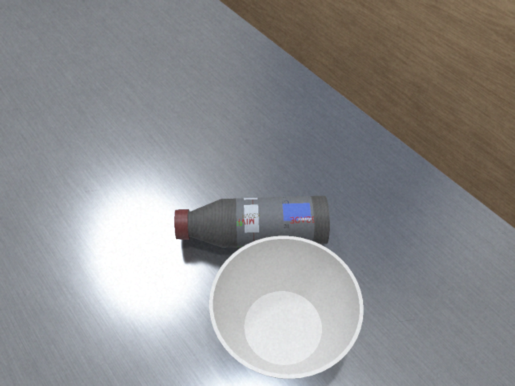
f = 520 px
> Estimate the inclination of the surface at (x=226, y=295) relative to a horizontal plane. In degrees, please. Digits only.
65
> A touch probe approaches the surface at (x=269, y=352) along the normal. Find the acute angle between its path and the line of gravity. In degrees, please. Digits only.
0
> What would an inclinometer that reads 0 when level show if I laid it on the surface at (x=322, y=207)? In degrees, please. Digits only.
5
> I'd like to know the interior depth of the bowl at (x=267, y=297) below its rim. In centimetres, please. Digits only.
5.2
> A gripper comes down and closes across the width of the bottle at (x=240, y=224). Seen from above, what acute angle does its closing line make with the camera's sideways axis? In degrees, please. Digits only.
87
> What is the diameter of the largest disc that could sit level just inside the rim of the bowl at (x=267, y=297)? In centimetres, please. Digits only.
11.9
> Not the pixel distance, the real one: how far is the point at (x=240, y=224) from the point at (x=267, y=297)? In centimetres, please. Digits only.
7.2
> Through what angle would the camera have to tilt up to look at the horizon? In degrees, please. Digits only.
53
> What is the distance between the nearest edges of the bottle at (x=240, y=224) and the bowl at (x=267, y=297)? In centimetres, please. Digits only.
2.6
